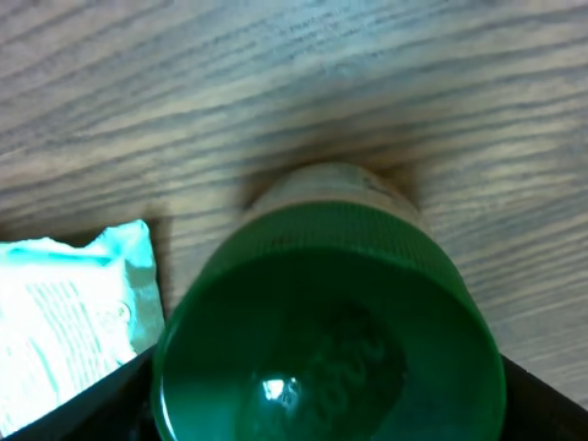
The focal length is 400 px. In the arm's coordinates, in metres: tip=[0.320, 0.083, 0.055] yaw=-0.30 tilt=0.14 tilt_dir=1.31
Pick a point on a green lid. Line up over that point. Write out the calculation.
Green lid: at (326, 343)
Going straight down, the gripper lands at: (326, 365)
Gap right in the image ≈ 0.000 m
Gap up in the image ≈ 0.020 m
Image right, in the arm's axes = (cos(yaw), sin(yaw)) = (cos(-0.30), sin(-0.30)) = (0.955, -0.296)
Image up, in the arm's axes = (-sin(yaw), cos(yaw)) = (0.296, 0.955)
Move = gap right × image right + gap up × image up = 0.000 × (0.955, -0.296) + 0.020 × (0.296, 0.955) = (0.006, 0.019) m
Target = tip + move = (0.320, 0.083) + (0.006, 0.019) = (0.326, 0.102) m
Distance to move = √(0.006² + 0.019²) = 0.01992 m
Already lined up (within 0.02 m)? 0.01992 < 0.02, so yes
